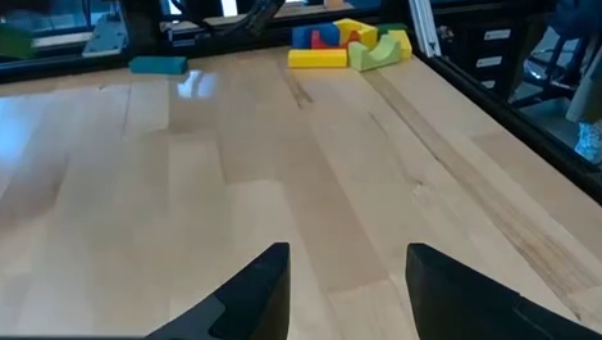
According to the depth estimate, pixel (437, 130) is 0.416 m from the camera.
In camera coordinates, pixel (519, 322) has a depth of 0.063 m.
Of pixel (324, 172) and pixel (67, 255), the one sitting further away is pixel (324, 172).
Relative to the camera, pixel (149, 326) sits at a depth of 0.247 m.
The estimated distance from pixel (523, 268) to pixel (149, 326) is 0.244 m.
